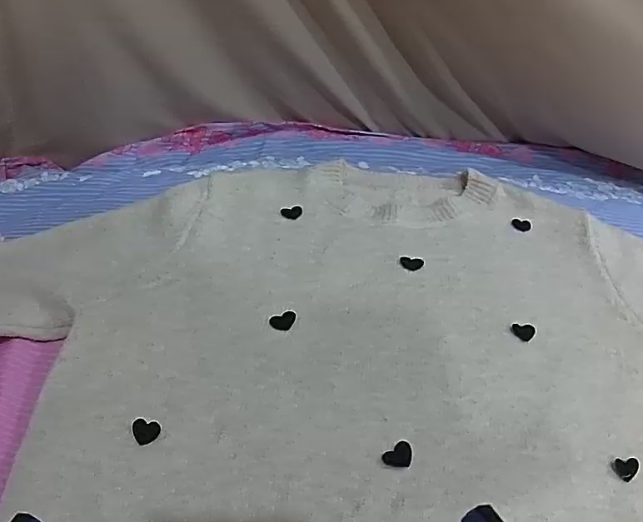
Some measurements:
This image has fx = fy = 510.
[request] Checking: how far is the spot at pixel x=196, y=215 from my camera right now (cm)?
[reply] 47.3 cm
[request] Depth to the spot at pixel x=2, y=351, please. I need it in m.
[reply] 0.361 m
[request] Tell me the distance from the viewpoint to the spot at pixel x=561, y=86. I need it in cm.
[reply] 51.6 cm
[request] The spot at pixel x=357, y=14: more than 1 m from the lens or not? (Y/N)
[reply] N
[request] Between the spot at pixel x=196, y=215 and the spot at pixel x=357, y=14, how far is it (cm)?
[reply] 29.6 cm
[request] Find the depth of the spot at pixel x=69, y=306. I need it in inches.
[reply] 15.1 in
